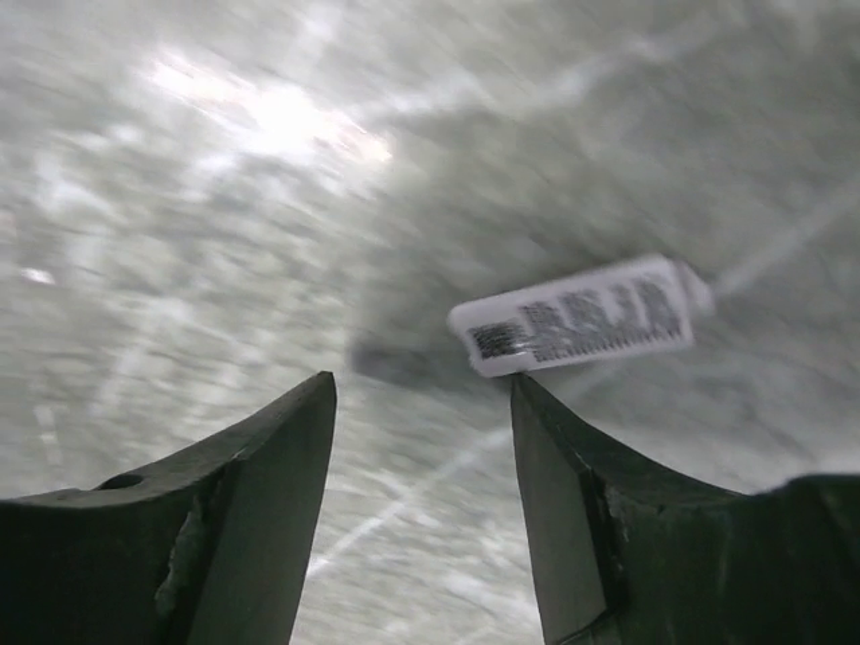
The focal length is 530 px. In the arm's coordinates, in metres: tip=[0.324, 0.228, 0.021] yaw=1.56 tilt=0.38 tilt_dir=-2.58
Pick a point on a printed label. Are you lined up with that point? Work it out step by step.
Printed label: pixel (634, 308)
Where the gripper would land: (426, 371)
Offset right in the image ≈ 0.053 m
Offset up in the image ≈ 0.028 m
Image right, in the arm's axes = (cos(yaw), sin(yaw)) = (cos(1.56), sin(1.56)) = (0.011, 1.000)
Image up, in the arm's axes = (-sin(yaw), cos(yaw)) = (-1.000, 0.011)
Move = offset right × image right + offset up × image up = 0.053 × (0.011, 1.000) + 0.028 × (-1.000, 0.011) = (-0.027, 0.053) m
New position = tip + move = (0.324, 0.228) + (-0.027, 0.053) = (0.297, 0.281) m
Length of the move = √((-0.027)² + 0.053²) = 0.059 m
Lined up (within 0.02 m)? 0.059 ≥ 0.02, so no
